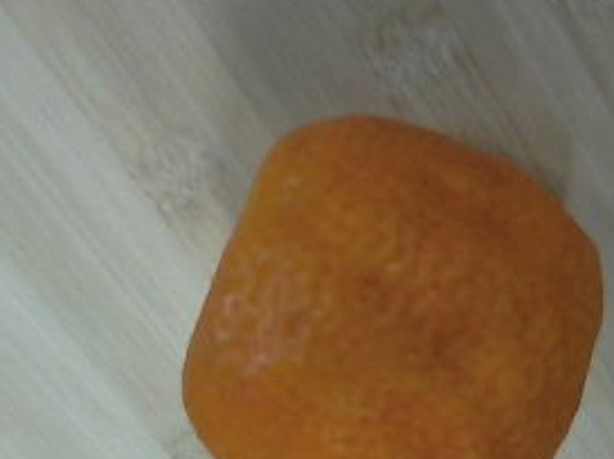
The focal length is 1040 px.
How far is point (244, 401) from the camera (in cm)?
16.9
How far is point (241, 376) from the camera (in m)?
0.169
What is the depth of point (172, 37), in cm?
19.9
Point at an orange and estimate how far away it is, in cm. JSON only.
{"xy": [387, 354], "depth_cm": 16.4}
